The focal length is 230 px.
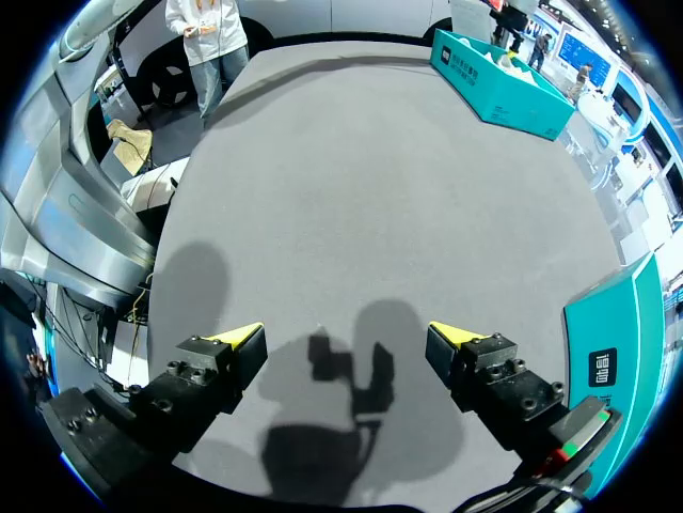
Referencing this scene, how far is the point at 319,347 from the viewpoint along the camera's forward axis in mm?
215

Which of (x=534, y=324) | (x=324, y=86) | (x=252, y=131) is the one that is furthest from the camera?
(x=324, y=86)

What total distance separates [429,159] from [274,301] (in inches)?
11.80

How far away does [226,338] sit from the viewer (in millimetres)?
86

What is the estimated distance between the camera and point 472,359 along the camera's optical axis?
0.06m

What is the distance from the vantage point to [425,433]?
0.555ft

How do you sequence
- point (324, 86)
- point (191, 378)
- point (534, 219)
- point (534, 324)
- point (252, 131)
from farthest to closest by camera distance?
1. point (324, 86)
2. point (252, 131)
3. point (534, 219)
4. point (534, 324)
5. point (191, 378)

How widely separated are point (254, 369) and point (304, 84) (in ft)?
1.85

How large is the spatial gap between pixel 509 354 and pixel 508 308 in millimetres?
219

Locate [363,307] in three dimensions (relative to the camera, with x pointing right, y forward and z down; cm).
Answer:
(1.8, 23.2, 6.4)

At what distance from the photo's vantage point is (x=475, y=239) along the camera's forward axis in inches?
10.34

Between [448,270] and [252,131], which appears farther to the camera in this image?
[252,131]

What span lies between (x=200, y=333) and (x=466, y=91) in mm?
700

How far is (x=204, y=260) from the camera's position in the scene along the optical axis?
256 millimetres

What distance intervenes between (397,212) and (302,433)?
0.932 ft

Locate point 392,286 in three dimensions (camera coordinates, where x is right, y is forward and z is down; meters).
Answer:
(0.050, 0.241, 0.044)

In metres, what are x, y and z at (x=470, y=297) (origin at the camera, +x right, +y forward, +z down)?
(0.145, 0.232, 0.060)

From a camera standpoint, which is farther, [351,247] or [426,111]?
[426,111]

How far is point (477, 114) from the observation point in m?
0.39

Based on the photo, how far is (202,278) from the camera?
0.25 meters

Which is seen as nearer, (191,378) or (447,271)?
(191,378)

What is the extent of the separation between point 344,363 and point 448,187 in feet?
0.89

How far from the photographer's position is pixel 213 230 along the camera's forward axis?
27.4cm
